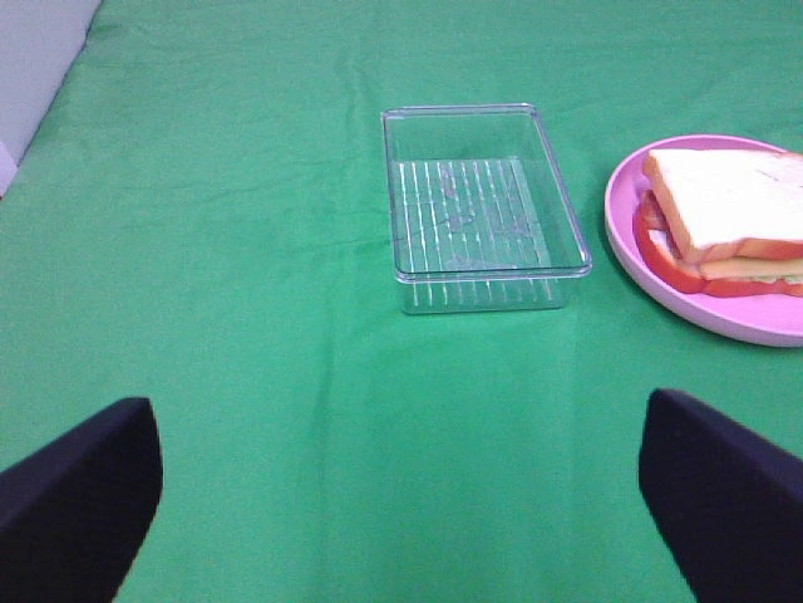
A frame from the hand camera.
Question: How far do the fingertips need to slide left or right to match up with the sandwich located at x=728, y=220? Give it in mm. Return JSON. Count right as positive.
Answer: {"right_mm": 238}

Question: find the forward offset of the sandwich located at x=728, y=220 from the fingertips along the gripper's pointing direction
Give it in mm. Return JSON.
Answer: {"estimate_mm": 322}

